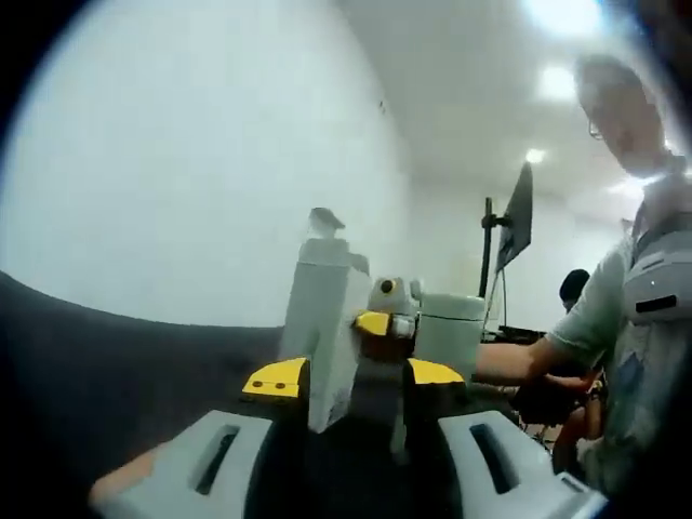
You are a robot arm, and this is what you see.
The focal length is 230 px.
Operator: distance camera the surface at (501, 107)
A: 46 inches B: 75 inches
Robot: A
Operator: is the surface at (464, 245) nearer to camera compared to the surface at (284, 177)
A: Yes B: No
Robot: B
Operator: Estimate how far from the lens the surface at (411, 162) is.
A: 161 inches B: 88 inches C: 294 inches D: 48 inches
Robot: B
